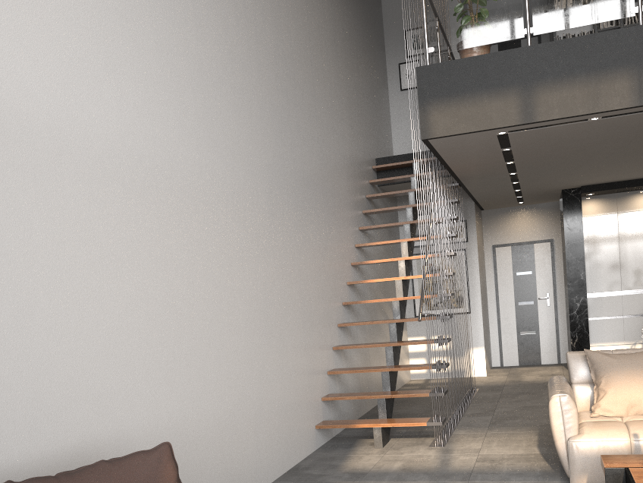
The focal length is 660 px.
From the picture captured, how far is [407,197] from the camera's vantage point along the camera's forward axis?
414 inches

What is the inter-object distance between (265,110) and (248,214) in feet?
3.41

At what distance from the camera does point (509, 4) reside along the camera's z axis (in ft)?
18.8

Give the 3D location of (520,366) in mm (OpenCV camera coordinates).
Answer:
(3318, 2060, 10799)

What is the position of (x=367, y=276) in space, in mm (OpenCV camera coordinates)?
(575, 435, 8344)

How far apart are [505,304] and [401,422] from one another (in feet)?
19.2

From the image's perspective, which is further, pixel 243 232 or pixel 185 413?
pixel 243 232

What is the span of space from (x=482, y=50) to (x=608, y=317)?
527cm

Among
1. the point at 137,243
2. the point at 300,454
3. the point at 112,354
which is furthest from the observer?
the point at 300,454

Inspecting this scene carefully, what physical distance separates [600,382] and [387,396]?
6.66 ft

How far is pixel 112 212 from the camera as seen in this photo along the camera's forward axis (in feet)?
11.6

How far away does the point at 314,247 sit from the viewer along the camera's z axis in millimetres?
6515

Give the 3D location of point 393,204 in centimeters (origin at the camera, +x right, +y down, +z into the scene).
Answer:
(109, -54, 1026)

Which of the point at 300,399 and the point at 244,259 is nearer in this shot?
the point at 244,259

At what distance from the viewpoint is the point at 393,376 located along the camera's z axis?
6.44m

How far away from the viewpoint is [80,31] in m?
3.51

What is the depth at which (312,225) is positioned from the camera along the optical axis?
6541 millimetres

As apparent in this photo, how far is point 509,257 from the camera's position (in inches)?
437

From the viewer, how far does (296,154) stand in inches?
249

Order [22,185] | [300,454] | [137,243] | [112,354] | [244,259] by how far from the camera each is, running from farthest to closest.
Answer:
[300,454], [244,259], [137,243], [112,354], [22,185]

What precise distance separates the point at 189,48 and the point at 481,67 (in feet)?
7.99

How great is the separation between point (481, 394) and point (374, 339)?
5.06 feet

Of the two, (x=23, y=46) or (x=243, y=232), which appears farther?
(x=243, y=232)
